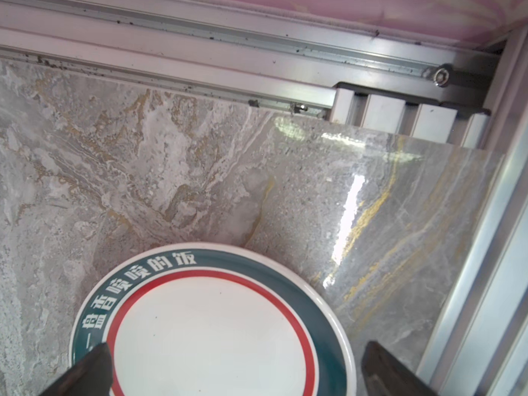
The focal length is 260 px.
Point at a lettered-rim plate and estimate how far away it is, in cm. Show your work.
Position in the image: (211, 344)
Endpoints: (70, 343), (349, 343)
Apparent size = 349 − 70 = 279 px
Physical size ≈ 17.3 cm
Depth = focal length × physical size ÷ apparent size = 260 × 17.3 ÷ 279 = 16.1 cm
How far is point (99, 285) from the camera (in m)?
0.15
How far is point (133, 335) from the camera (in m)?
0.18
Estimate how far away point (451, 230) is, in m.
0.15
